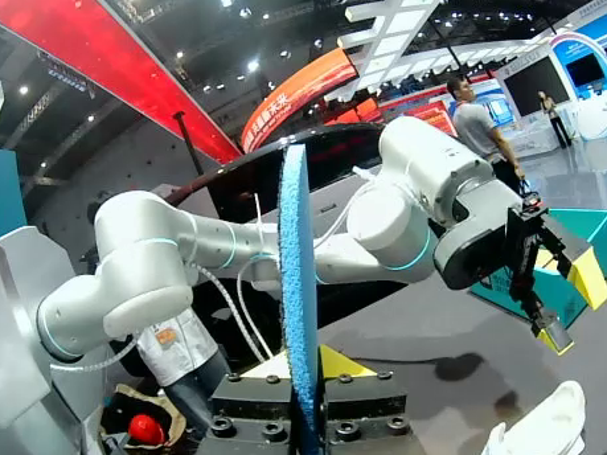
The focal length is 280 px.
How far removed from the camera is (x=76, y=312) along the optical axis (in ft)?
0.95

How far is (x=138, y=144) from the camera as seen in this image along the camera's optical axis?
588.7 centimetres

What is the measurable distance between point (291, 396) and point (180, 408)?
1.42 metres

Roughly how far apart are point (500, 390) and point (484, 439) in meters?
0.11

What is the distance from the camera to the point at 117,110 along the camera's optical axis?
4878mm

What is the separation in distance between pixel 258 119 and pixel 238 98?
2.894 feet

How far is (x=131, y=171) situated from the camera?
18.935 feet

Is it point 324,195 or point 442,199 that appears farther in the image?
point 324,195

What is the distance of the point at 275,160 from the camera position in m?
2.65

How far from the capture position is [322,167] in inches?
106.02

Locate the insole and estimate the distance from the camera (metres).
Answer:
[300,340], 0.083 metres

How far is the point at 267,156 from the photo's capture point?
2644 millimetres

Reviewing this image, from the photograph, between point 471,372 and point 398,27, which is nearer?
point 471,372

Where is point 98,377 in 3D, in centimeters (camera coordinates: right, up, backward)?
(-40.2, -28.2, -37.8)

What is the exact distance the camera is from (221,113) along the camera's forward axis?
6833mm

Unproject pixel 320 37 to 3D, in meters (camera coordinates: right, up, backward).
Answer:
(0.421, 4.855, -5.966)

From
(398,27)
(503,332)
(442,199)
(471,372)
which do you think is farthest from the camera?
(398,27)

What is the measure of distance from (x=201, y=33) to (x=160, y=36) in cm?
87.1
